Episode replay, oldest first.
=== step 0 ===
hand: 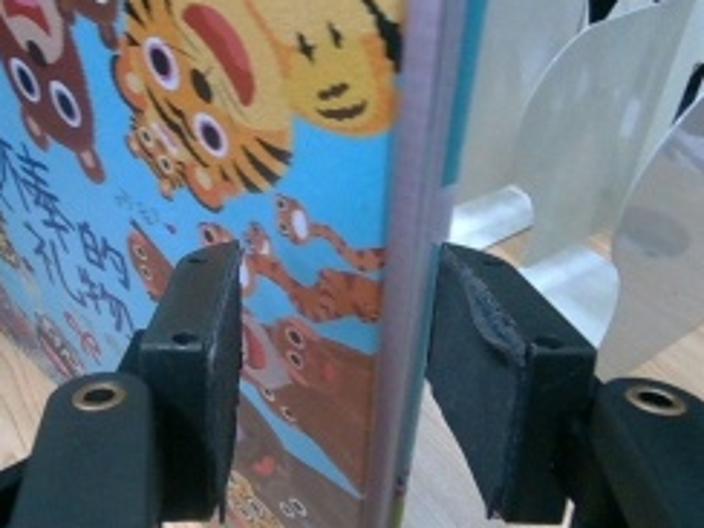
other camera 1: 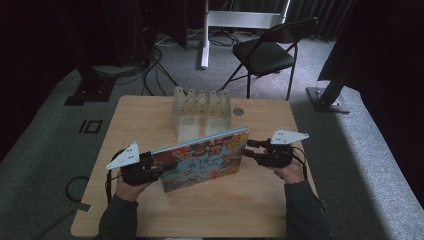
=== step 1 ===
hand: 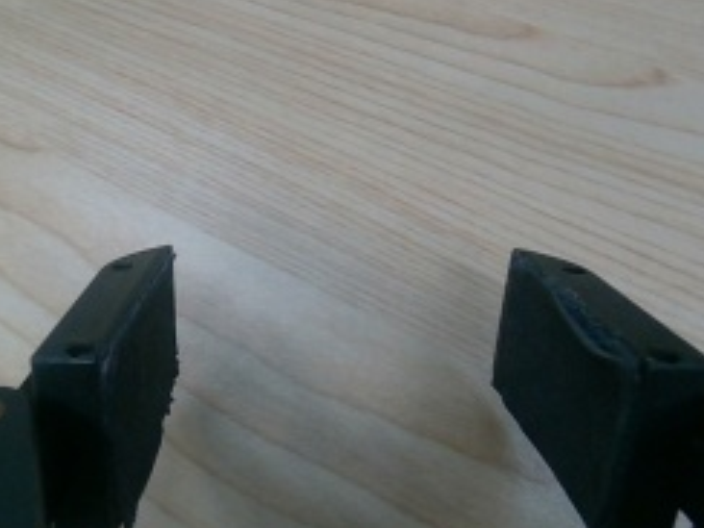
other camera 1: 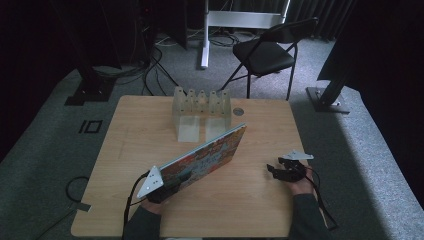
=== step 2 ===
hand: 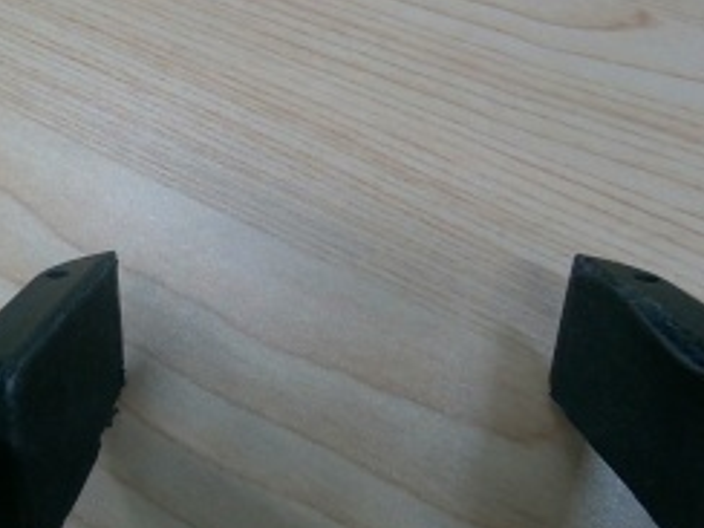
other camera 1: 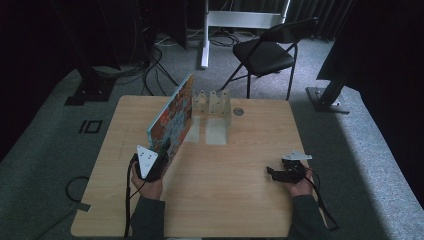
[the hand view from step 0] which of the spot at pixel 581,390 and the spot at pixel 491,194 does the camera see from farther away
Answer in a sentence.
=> Out of the spot at pixel 581,390 and the spot at pixel 491,194, the one further from the camera is the spot at pixel 491,194.
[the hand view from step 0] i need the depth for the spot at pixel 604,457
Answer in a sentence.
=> The spot at pixel 604,457 appears at a camera distance of 2.9 in.
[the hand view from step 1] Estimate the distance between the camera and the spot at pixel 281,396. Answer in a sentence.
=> Measured from the camera, the spot at pixel 281,396 is 4.4 in away.
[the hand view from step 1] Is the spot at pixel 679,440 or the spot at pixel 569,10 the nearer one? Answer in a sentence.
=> Of the spot at pixel 679,440 and the spot at pixel 569,10, the shallower in depth is the spot at pixel 679,440.
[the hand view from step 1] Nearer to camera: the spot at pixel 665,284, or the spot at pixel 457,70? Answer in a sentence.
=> For the spot at pixel 665,284 versus the spot at pixel 457,70, closer to the camera is the spot at pixel 665,284.
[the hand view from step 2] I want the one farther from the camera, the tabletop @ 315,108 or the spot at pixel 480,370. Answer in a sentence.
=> Of the tabletop @ 315,108 and the spot at pixel 480,370, the one farther from the camera is the tabletop @ 315,108.
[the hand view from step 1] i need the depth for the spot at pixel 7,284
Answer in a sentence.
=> Seen from the camera, the spot at pixel 7,284 lies at a depth of 4.7 in.
